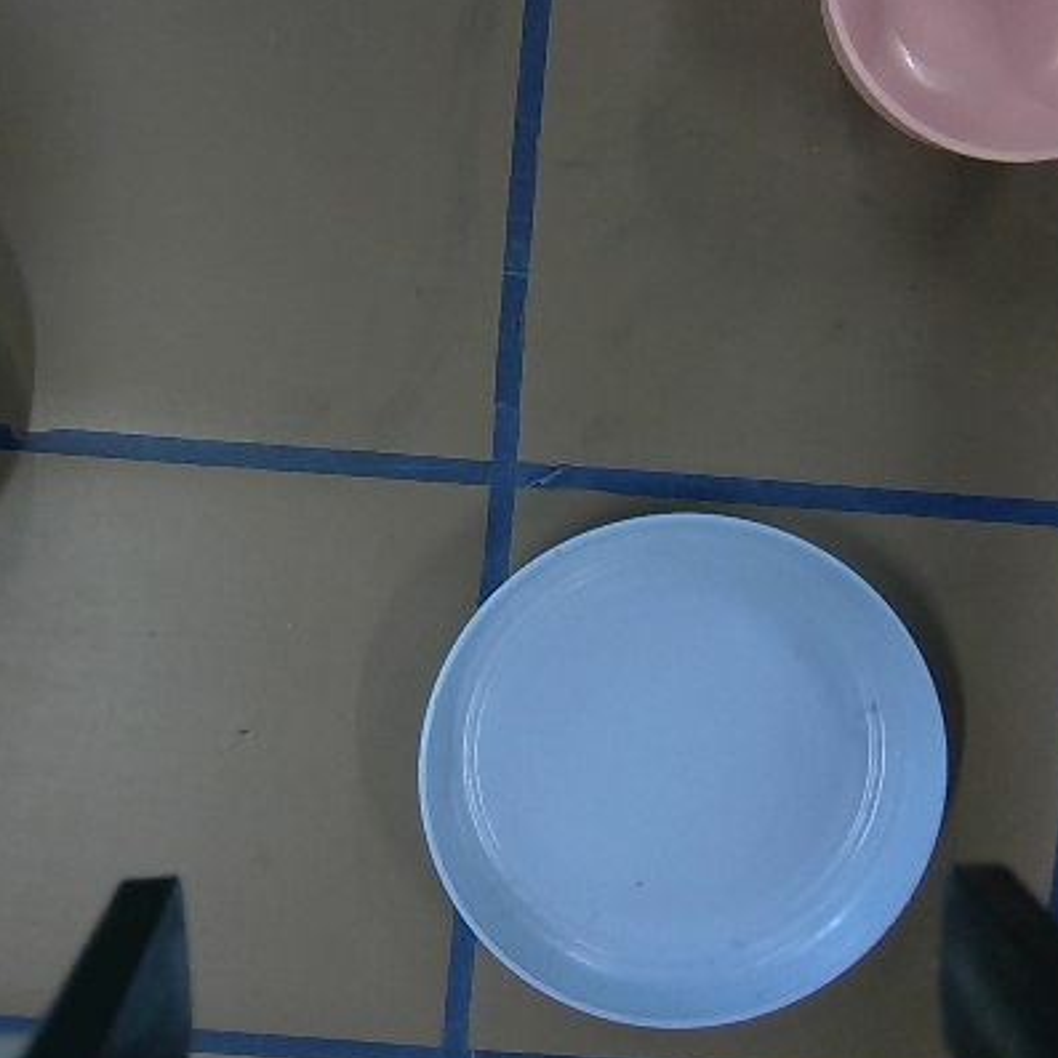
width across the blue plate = 20.4cm
